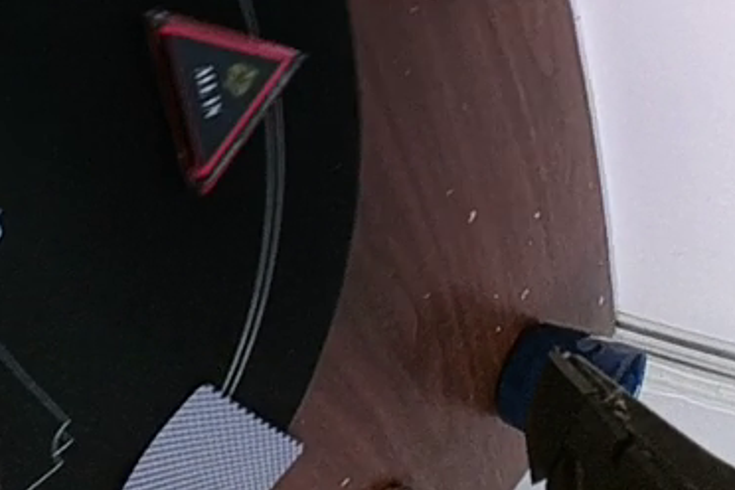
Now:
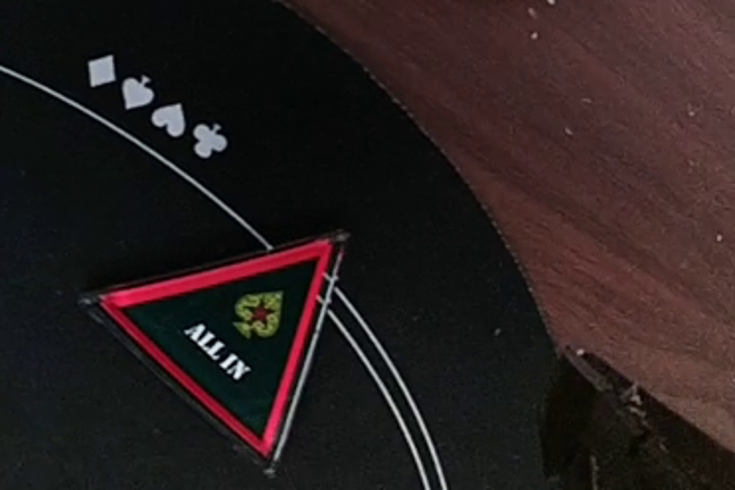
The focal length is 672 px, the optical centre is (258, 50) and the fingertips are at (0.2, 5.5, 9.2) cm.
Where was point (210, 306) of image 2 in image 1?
[218, 59]
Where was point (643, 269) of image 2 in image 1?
[409, 182]
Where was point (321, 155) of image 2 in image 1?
[304, 3]
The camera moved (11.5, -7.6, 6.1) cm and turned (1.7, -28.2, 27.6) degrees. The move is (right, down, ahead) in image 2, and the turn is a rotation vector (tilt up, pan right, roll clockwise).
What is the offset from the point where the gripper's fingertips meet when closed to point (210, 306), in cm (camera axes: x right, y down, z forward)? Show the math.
Match in image 1: (218, 59)
Lens distortion: small
Without the rotation = (218, 59) rotated by (-1.7, 28.2, -27.6) degrees = (570, 15)
Parallax in x = 570 - 210 = 360 px
Pixels from centre = 570 - 258 = 312 px
Depth = (focal length · move right - pixels from centre · move ahead) / parallax = (672 · 11.5 - 312 · 6.1) / 360 = (7728 - 1903.2) / 360 = 5824.8 / 360 = 16.2 cm
Right of the camera ≈ -1.2 cm
Down from the camera ≈ 6.5 cm
From the fingertips = (right, down, depth) - fingertips = (-1.2, 6.5, 16.2) - (0.2, 5.5, 9.2) = (-1.4, 1.0, 7.0) cm
Between the fingers? no
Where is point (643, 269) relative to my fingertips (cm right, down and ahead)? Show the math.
Match in image 1: (409, 182)
Lens distortion: too large to triangulate
Depth ≈ 18.7 cm
Right of the camera ≈ 12.6 cm
Down from the camera ≈ 7.2 cm
From the fingertips = (right, down, depth) - fingertips = (12.6, 7.2, 18.7) - (0.2, 5.5, 9.2) = (12.4, 1.7, 9.5) cm
Between the fingers? no
